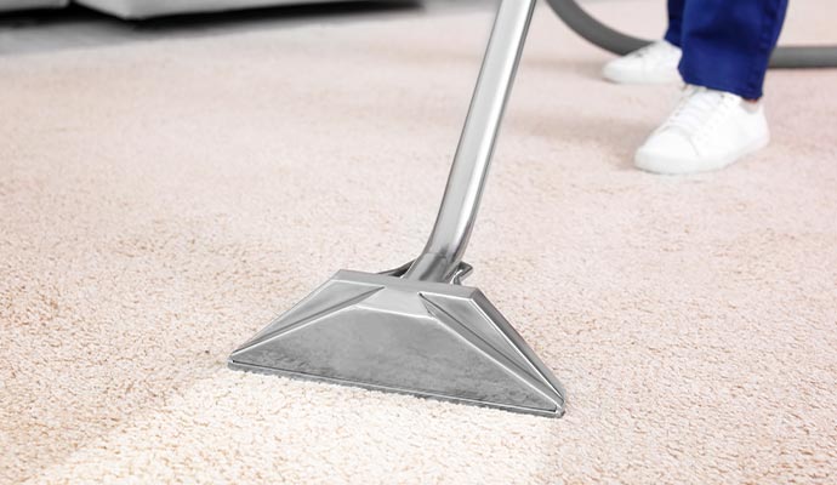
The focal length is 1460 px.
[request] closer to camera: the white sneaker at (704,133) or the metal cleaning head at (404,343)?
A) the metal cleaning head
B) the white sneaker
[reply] A
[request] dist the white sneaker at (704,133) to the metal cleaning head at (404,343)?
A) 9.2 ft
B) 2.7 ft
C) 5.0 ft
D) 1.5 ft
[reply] B
